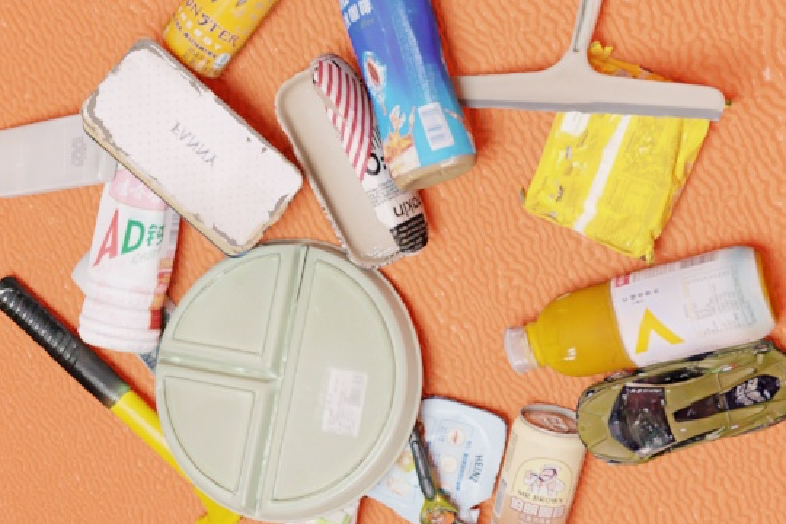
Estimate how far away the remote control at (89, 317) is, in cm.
114.8
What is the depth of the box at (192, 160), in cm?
102.7
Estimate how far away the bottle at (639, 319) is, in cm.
95.9
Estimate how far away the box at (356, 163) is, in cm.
100.7
